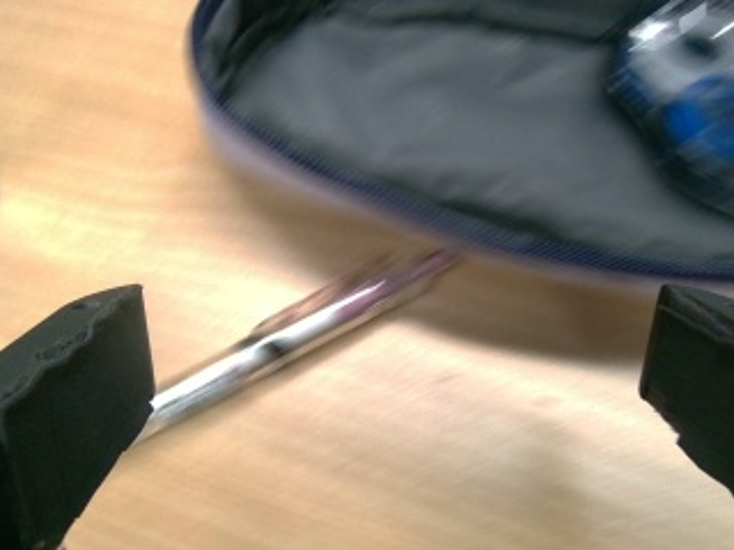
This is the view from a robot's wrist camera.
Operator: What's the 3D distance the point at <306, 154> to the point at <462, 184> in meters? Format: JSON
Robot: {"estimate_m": 0.048}
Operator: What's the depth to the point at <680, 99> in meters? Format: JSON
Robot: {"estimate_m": 0.145}
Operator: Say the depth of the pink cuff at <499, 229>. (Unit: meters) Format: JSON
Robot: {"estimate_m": null}
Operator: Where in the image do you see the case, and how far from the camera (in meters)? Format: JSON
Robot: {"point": [464, 147], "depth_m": 0.162}
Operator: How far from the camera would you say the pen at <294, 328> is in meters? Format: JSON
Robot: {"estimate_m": 0.138}
